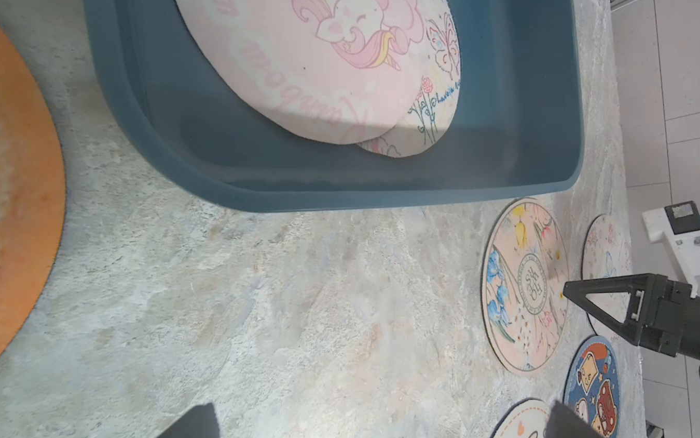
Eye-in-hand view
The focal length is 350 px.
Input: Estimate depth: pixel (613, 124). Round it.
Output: Somewhere near 0.51 m.
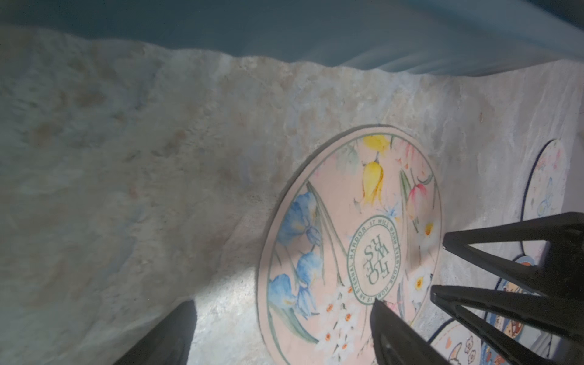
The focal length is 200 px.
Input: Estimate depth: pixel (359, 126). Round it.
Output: Somewhere near 0.13 m.
